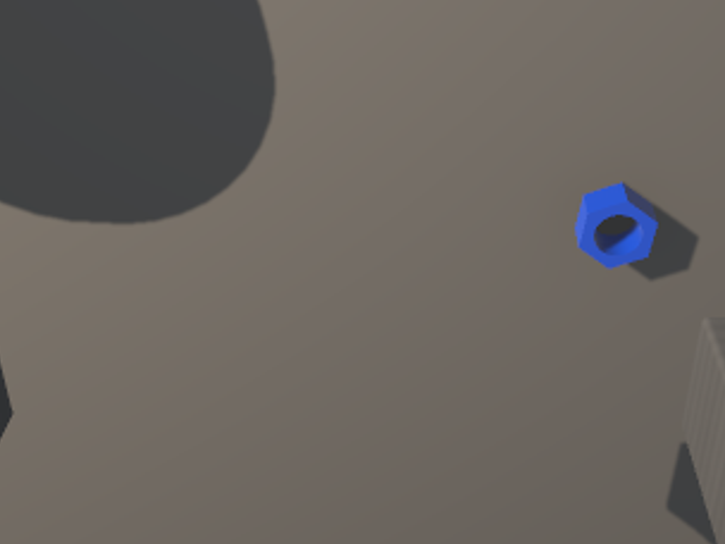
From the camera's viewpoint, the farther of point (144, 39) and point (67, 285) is point (67, 285).
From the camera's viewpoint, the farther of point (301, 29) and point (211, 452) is point (211, 452).
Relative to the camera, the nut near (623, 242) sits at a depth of 23.3 cm.
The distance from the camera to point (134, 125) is 23.0 cm.
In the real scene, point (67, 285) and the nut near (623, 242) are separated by 13.6 cm, point to point.
